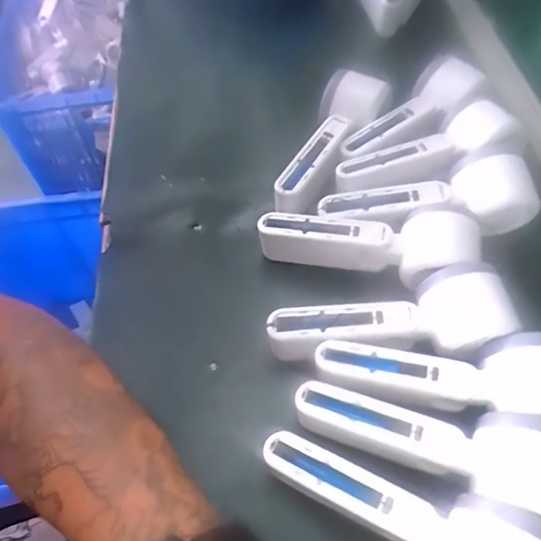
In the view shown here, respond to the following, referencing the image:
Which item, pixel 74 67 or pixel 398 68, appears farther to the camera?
pixel 74 67

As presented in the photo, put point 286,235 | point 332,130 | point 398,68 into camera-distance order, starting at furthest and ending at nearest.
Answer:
point 398,68 > point 332,130 > point 286,235

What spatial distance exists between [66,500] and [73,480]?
1.0 cm

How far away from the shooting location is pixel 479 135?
39.2cm

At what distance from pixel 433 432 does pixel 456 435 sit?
0.54 inches

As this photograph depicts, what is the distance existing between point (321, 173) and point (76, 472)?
10.76 inches

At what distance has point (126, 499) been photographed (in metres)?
0.24

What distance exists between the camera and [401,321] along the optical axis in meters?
0.32

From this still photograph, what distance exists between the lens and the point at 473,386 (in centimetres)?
30.1

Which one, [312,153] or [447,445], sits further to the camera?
[312,153]

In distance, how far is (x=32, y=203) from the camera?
82.7cm

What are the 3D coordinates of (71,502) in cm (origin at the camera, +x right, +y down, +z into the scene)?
(-10.3, 12.0, 24.8)

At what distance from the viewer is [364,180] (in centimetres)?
38.7

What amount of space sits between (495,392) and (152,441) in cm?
21.0

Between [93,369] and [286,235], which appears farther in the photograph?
[286,235]

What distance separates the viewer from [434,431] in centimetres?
28.3

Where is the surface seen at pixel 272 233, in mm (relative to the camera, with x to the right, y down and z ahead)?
(2, -28, 364)

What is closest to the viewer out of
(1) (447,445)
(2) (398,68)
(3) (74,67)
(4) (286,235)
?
(1) (447,445)

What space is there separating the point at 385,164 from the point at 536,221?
0.13 metres

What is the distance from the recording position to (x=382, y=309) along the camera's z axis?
12.72 inches

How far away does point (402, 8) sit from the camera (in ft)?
1.76

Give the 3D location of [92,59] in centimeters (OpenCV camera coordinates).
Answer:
(-29.2, -34.6, 78.4)

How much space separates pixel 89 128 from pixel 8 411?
2.412 ft
